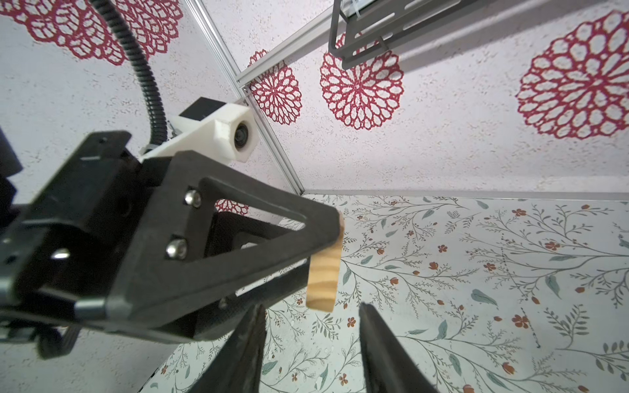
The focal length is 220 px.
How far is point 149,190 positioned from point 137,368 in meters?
0.71

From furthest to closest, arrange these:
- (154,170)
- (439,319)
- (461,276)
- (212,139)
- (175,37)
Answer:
(175,37) → (461,276) → (439,319) → (212,139) → (154,170)

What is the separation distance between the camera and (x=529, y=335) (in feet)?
0.90

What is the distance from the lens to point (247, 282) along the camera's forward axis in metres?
0.08

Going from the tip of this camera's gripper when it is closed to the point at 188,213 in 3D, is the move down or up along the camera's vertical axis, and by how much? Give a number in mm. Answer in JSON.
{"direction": "up", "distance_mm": 42}

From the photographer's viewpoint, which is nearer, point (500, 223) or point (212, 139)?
point (212, 139)

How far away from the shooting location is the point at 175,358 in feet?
1.68

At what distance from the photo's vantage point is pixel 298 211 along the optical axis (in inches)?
3.87

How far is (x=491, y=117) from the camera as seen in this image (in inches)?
16.31

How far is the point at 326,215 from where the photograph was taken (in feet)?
0.33

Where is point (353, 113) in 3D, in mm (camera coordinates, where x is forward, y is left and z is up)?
(569, -107, 188)

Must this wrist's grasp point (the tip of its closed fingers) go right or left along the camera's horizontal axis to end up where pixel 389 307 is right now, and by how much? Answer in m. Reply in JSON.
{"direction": "right", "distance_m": 0.134}

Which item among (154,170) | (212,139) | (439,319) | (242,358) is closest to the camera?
(242,358)

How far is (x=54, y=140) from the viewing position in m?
0.44

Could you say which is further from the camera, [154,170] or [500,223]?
[500,223]

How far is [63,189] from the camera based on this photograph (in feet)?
0.24

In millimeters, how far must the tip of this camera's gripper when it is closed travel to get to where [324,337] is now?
357

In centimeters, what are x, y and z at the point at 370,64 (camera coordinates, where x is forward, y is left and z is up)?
(47.4, -12.6, 25.5)

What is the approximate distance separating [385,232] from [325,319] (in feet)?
0.72

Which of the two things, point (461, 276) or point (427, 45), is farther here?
point (427, 45)

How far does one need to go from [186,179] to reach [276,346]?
43.4 cm

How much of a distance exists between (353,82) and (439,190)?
1.082 feet

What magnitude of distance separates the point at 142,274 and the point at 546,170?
23.96 inches

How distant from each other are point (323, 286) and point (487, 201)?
19.35 inches

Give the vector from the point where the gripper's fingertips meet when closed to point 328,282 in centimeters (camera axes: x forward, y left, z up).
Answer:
(0.9, -0.9, 1.0)

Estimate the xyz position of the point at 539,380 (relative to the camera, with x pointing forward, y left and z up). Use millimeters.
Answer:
(245, -254, -198)

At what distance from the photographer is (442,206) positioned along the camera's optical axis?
1.610 feet
